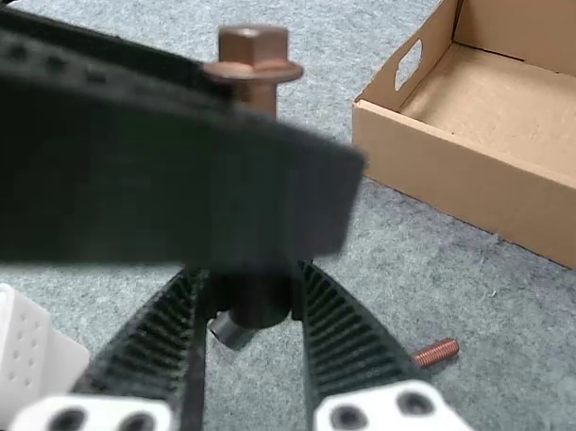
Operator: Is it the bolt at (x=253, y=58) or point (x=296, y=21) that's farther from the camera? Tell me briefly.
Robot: Point (x=296, y=21), I'd say.
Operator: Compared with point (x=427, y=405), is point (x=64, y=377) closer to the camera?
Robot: no
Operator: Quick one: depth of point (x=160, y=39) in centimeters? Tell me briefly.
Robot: Estimated at 48 cm.
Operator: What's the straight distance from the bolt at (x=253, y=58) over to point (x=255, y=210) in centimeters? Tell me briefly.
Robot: ~3 cm
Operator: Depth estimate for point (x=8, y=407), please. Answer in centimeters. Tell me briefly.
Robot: Roughly 16 cm from the viewpoint.
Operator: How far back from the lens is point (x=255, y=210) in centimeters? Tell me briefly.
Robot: 9 cm.
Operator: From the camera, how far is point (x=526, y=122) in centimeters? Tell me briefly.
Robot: Depth: 33 cm.
